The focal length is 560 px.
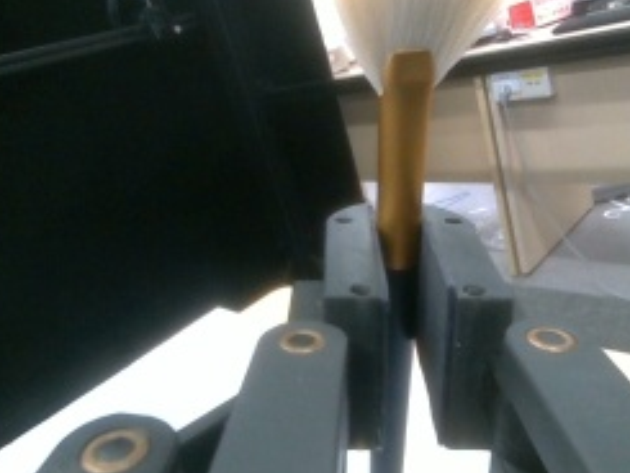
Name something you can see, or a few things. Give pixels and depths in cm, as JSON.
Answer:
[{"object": "brush", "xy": [415, 60], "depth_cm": 8.5}]

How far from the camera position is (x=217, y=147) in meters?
1.443

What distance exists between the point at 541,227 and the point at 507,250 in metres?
0.132

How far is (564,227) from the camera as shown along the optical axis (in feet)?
6.157

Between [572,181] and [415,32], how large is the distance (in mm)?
1612

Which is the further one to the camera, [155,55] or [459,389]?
[155,55]

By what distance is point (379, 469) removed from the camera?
0.365ft

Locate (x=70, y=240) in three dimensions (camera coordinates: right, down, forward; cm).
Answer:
(-53.0, 0.7, 124.1)

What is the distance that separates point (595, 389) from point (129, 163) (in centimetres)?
134.5

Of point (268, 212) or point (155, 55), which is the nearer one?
point (155, 55)

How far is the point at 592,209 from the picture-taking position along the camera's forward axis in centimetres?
203.8

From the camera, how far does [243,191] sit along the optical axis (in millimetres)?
1502

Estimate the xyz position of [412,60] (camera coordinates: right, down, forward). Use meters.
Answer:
(0.015, -0.027, 0.085)

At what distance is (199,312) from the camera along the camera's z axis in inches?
58.07

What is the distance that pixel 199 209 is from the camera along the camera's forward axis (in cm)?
143.5

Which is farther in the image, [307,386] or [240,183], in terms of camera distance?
[240,183]

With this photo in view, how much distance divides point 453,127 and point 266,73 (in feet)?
2.066

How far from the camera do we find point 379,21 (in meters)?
0.085
